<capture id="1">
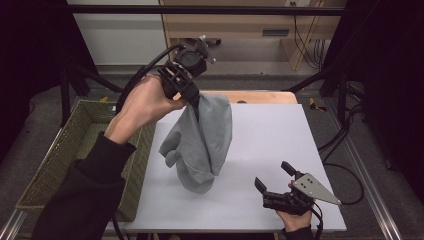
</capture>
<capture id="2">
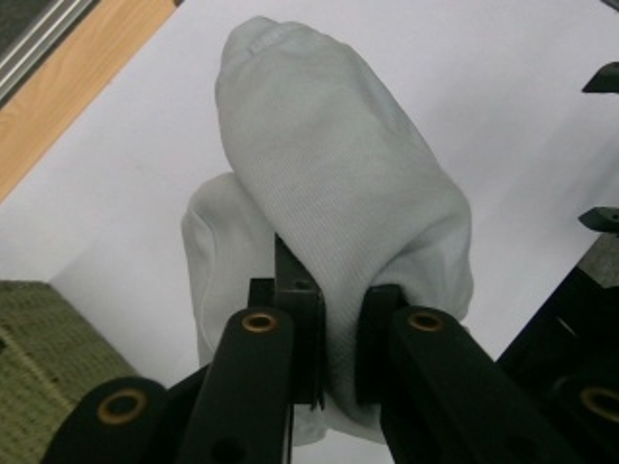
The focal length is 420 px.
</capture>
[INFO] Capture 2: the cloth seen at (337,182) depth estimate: 97 mm
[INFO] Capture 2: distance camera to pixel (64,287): 422 mm
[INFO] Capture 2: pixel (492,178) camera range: 435 mm
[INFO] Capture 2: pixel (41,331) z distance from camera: 341 mm
